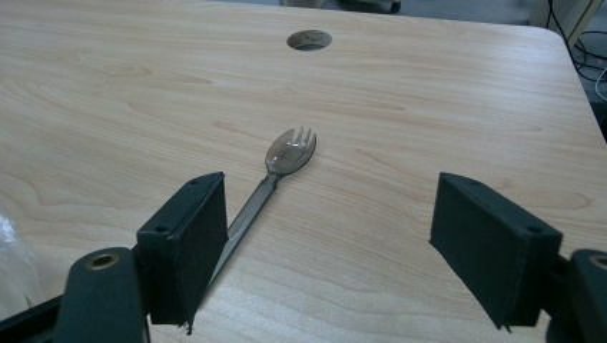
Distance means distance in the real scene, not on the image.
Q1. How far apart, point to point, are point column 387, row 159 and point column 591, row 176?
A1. Estimated: 12.4 cm.

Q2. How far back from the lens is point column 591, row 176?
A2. About 19.1 cm from the camera.

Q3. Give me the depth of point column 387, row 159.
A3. Somewhere near 21.2 cm.

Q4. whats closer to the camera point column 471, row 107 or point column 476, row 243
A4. That's point column 476, row 243.

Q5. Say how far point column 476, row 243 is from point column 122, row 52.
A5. The distance is about 39.4 cm.

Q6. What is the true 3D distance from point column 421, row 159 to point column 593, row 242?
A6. Approximately 9.8 cm.

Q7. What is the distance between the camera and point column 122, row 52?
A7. That's 34.6 cm.

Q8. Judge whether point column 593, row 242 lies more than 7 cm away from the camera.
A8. Yep.

